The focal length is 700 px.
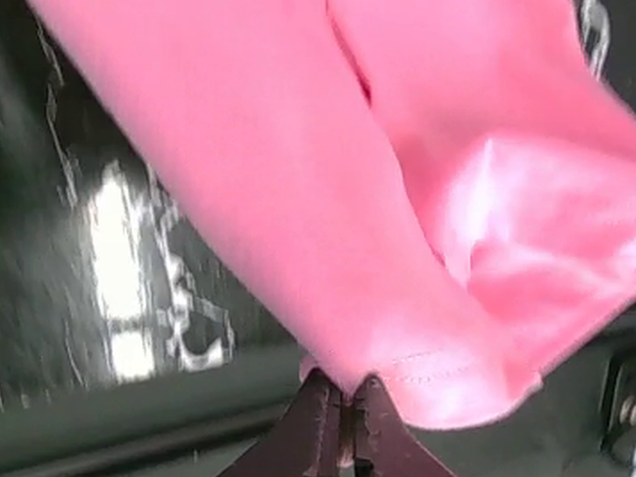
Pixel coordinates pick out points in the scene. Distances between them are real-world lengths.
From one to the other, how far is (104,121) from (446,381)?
163 millimetres

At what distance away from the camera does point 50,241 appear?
0.26m

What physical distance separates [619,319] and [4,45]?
35.2 cm

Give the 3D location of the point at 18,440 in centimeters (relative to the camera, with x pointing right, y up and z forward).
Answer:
(-11.6, -7.9, 27.0)

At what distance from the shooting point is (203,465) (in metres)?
0.30

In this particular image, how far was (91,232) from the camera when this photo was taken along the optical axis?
261 mm

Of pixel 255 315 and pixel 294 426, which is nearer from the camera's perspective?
pixel 294 426

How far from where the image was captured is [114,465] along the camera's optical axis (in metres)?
0.29

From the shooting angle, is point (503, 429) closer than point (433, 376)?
No

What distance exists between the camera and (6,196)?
0.25m

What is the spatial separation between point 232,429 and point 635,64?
0.898 ft

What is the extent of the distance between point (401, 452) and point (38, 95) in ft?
0.64

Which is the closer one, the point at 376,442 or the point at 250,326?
the point at 376,442

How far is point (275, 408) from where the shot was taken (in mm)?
318

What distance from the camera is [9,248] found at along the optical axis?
250 millimetres

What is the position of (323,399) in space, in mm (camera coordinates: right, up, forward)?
(1, -30, 129)

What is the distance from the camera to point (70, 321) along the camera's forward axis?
265 millimetres

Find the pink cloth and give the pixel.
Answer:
(375, 193)
